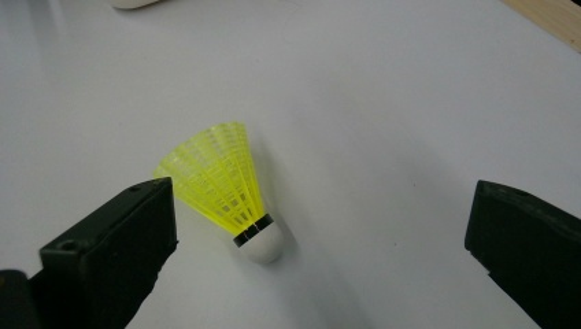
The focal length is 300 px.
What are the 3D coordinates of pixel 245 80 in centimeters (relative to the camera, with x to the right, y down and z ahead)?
(-3.8, -7.2, 25.5)

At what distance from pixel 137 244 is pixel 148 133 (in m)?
0.19

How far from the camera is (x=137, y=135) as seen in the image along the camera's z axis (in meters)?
0.23

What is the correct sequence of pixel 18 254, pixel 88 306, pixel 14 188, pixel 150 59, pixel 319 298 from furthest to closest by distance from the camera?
pixel 150 59 > pixel 14 188 > pixel 18 254 > pixel 319 298 > pixel 88 306

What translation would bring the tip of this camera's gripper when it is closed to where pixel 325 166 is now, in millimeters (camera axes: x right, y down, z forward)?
(16, -5, 100)

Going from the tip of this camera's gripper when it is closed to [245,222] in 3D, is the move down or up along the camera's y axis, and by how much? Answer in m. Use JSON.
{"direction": "down", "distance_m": 0.027}

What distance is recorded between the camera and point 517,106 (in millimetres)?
234

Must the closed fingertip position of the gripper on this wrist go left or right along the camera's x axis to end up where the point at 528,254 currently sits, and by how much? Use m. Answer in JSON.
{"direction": "right", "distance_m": 0.047}

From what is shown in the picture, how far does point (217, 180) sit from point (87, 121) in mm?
153

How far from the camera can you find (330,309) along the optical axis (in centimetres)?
17.0

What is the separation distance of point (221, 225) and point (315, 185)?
0.226ft

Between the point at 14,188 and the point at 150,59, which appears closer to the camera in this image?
the point at 14,188

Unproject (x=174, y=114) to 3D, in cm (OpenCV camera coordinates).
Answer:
(-9.3, -4.0, 24.0)

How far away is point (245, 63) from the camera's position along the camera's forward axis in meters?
0.26

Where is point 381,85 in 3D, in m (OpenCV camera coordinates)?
(0.076, -0.065, 0.247)

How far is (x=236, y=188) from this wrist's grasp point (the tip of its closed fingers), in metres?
0.07

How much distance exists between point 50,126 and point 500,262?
0.30 metres

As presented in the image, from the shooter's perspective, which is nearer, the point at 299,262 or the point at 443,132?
the point at 299,262

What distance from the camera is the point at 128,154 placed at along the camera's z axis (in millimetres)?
225

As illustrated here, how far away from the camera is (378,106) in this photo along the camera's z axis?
237 mm

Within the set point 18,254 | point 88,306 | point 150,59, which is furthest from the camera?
point 150,59

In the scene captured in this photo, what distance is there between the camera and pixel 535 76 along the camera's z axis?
0.814 ft

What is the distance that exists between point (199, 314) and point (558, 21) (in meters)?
0.40

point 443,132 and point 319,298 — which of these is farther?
point 443,132

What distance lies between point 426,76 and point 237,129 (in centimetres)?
17.4

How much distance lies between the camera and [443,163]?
21.0cm

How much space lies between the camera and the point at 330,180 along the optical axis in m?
0.21
